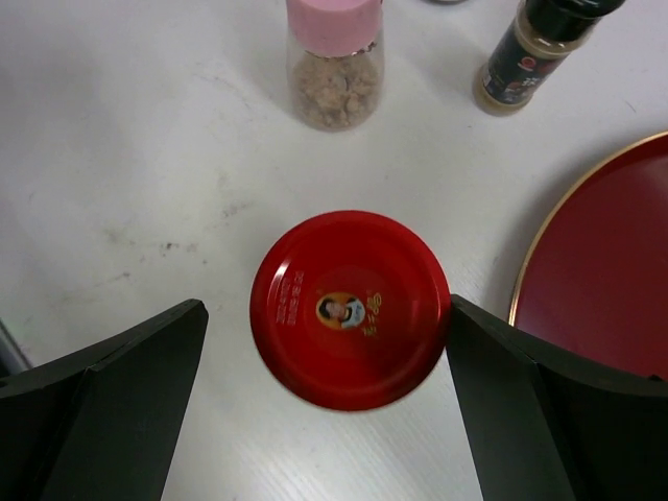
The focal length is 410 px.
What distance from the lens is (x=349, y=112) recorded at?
26.1 centimetres

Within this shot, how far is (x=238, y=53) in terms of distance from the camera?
11.39 inches

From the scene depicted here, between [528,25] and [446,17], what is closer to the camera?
[528,25]

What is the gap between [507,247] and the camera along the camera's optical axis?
0.271 metres

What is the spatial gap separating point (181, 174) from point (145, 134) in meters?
0.040

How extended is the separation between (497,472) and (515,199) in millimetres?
213

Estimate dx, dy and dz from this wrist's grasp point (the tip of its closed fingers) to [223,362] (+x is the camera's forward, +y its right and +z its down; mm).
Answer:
(112, -67, 50)

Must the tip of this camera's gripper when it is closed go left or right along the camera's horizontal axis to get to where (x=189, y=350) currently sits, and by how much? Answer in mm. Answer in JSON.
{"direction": "left", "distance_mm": 42}

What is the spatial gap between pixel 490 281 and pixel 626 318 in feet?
0.294

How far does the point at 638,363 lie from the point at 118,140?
373 mm

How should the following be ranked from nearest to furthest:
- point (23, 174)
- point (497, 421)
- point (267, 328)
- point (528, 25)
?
point (497, 421)
point (267, 328)
point (528, 25)
point (23, 174)

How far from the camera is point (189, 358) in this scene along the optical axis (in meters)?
0.132

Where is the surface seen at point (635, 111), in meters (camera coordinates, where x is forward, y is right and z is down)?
(0.283, 0.209, -0.100)

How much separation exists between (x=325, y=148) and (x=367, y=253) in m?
0.162

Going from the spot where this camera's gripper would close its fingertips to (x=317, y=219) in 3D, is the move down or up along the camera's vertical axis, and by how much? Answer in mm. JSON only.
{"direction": "up", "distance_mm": 31}

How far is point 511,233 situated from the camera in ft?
0.892

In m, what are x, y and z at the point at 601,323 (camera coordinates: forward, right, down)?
(0.260, 0.170, 0.044)

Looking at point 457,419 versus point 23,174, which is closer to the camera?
point 457,419

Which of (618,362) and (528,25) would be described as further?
(618,362)

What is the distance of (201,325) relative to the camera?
145 millimetres

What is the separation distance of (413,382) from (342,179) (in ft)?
0.570

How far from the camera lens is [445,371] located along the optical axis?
0.261 m

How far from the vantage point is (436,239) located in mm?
271

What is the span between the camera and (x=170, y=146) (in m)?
0.280

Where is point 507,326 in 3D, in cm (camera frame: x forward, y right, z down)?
(11.0, 4.6, 1.9)

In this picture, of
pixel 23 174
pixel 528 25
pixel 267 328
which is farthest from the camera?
pixel 23 174

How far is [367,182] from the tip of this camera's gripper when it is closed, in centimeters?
14.7
